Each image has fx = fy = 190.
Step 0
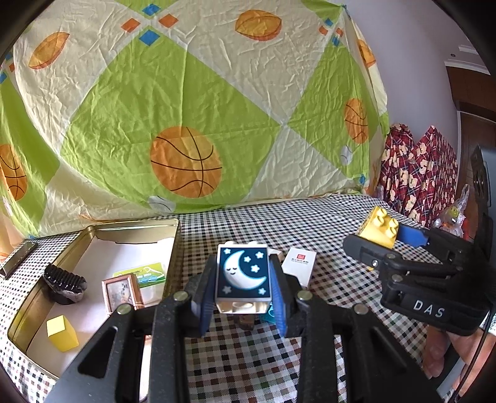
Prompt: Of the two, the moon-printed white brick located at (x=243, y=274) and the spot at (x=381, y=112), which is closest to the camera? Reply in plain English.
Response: The moon-printed white brick located at (x=243, y=274) is closer.

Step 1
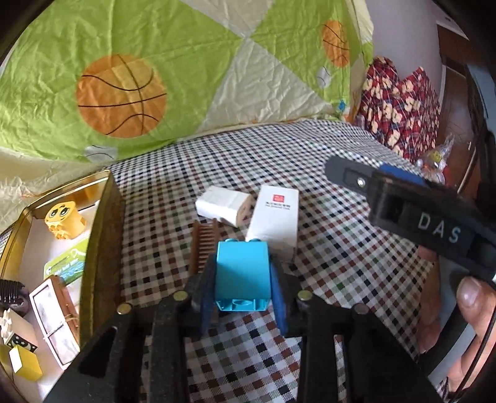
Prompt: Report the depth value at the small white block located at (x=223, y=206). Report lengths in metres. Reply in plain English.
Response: Somewhere near 0.183 m.

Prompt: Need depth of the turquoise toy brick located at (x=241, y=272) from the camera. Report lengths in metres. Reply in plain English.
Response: Somewhere near 0.105 m.

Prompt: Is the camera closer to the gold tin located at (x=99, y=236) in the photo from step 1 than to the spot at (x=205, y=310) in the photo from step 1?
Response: No.

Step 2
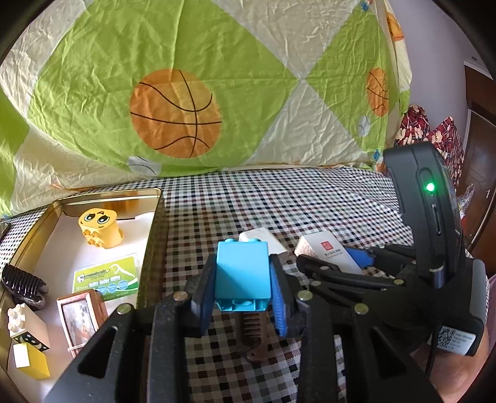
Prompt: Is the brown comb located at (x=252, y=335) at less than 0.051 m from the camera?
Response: No.

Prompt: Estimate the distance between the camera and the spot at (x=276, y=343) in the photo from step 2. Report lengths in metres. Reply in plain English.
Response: Roughly 0.127 m from the viewpoint.

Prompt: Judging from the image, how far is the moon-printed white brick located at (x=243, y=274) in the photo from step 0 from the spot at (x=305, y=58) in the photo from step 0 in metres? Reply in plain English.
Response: Around 0.562 m, point to point.

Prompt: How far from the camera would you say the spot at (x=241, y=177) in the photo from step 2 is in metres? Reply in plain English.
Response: Around 0.378 m.

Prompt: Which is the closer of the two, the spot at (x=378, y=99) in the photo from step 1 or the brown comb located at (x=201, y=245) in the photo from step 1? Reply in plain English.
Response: It looks like the brown comb located at (x=201, y=245) in the photo from step 1 is nearer.

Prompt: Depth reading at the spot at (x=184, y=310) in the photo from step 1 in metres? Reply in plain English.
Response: 0.071 m, roughly.

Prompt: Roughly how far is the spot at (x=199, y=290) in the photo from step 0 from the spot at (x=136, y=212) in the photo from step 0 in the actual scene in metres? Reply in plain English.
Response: 0.397 m or so.

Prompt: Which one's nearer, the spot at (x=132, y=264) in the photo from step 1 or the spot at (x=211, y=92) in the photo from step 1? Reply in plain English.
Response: The spot at (x=132, y=264) in the photo from step 1 is nearer the lens.

